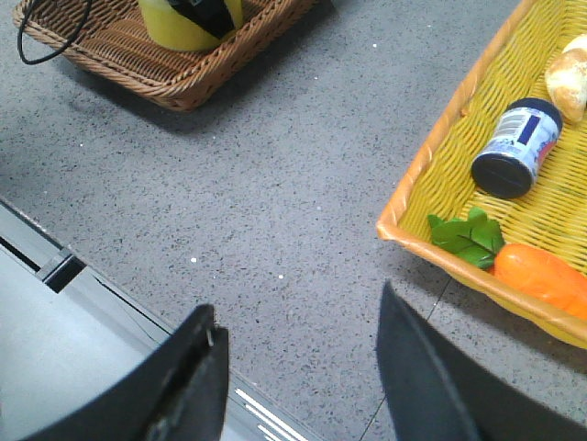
From which side should air be blown at the carrot seen at (526, 268) to move it toward the photo's middle, left or right?
Answer:
right
If the gripper visits the carrot seen at (526, 268) and then comes home, is the homeward part of the trip rightward as seen from the wrist camera?
Answer:
no
